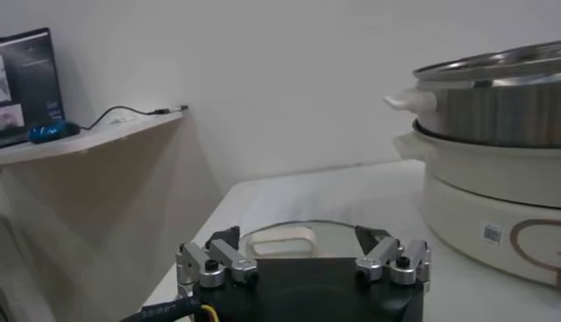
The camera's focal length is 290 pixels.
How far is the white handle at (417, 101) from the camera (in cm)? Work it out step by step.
Real size ≈ 6.0 cm
Edge pixels: (384, 101), (436, 101)
Size in the image = 436 - 384 = 52 px
Distance = focal length × real size / size in the image = 290 × 6.0 / 52 = 33.5 cm
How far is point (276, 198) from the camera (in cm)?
61.3
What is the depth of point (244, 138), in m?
0.733
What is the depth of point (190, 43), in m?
0.681
